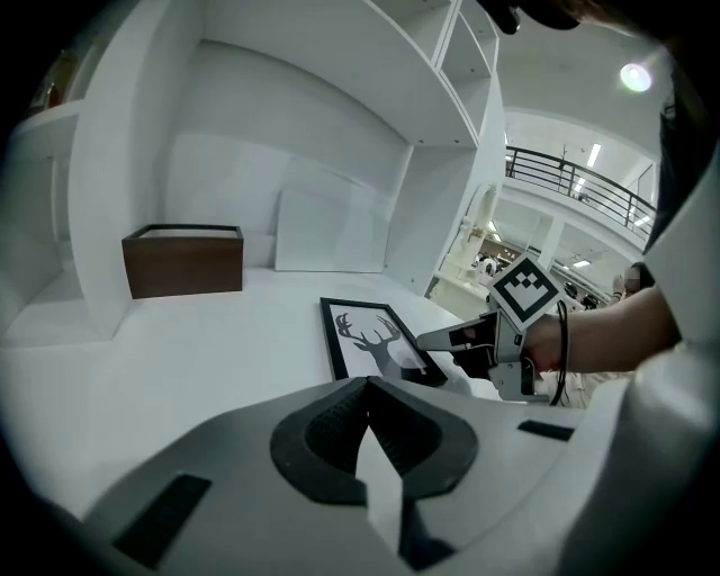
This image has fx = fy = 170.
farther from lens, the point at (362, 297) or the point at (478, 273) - the point at (478, 273)
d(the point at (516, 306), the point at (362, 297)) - 31 centimetres
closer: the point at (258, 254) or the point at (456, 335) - the point at (456, 335)
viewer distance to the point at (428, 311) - 46 centimetres
